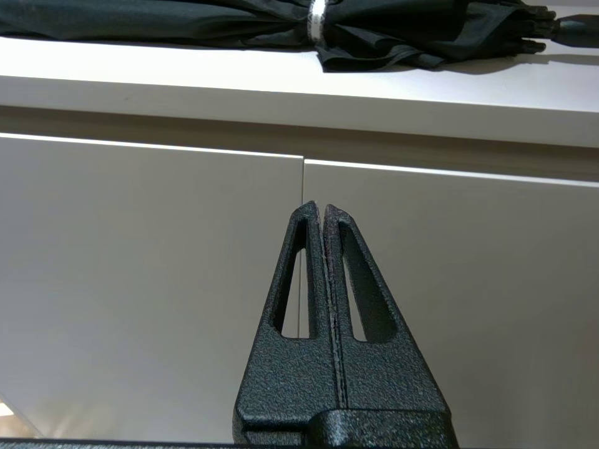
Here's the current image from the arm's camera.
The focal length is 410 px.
How much farther the spot at pixel [28, 249] is than the spot at pixel [475, 164] from the camera: 10.1 centimeters.
The vector from the spot at pixel [177, 75] to the spot at pixel [475, 164] has a length of 22.2 centimeters.
The spot at pixel [523, 124] sits 26.6 centimeters from the camera.
